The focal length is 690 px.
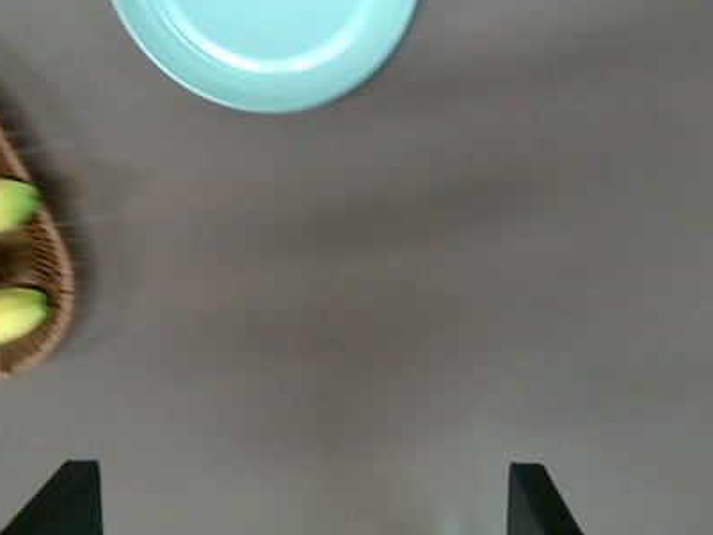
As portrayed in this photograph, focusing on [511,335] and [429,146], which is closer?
[429,146]

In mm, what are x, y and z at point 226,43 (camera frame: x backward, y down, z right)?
(-446, -149, -86)

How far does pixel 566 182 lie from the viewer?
49.2 cm

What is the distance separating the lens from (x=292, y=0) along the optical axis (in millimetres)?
434

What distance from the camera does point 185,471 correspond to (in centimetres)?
62.7

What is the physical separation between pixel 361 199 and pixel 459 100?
0.10 m

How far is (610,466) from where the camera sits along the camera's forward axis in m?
0.61

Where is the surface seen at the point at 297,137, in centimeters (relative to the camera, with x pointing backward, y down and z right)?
(-48.4, -9.2, -4.2)

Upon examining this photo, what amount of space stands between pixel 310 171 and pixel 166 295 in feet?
0.52

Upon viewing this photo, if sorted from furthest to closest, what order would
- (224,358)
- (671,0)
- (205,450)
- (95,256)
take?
(205,450)
(224,358)
(95,256)
(671,0)

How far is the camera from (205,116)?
1.573 ft

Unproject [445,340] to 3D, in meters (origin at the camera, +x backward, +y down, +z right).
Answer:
(-0.555, 0.057, 0.071)

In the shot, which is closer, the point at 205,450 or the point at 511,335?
the point at 511,335

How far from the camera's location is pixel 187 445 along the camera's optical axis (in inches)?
24.15

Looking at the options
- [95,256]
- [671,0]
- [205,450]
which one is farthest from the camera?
[205,450]

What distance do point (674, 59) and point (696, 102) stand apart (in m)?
0.03

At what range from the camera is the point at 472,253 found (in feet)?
1.71

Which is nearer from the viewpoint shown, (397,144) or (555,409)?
(397,144)

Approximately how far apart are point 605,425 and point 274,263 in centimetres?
30.8

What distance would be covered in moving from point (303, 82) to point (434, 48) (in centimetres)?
9.1

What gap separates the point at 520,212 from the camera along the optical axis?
50.3 cm

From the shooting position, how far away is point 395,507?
0.64 meters

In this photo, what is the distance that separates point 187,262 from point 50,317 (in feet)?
0.37
